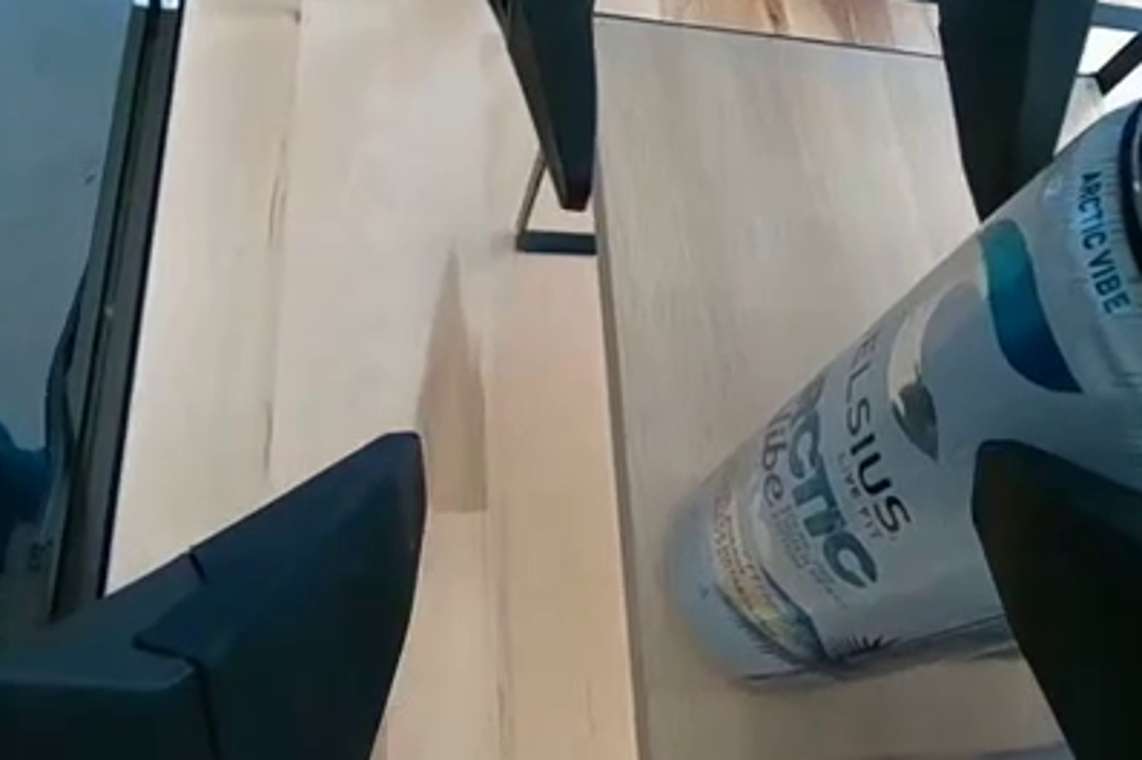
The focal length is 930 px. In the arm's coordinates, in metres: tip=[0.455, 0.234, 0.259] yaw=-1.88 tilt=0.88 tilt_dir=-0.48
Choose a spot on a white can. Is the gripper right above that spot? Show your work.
White can: at (1048, 417)
Where the gripper would land: (512, 708)
Error right in the image ~ 0.034 m
Error up in the image ~ 0.003 m
Image right, in the arm's axes = (cos(yaw), sin(yaw)) = (cos(-1.88), sin(-1.88)) = (-0.304, -0.953)
Image up, in the arm's axes = (-sin(yaw), cos(yaw)) = (0.953, -0.304)
Move = error right * image right + error up * image up = 0.034 * (-0.304, -0.953) + 0.003 * (0.953, -0.304) = (-0.007, -0.033) m
New position = tip + move = (0.455, 0.234) + (-0.007, -0.033) = (0.448, 0.201) m
Length of the move = sqrt((-0.007)**2 + (-0.033)**2) = 0.034 m
Lined up (within 0.02 m)? 0.034 >= 0.02, so no
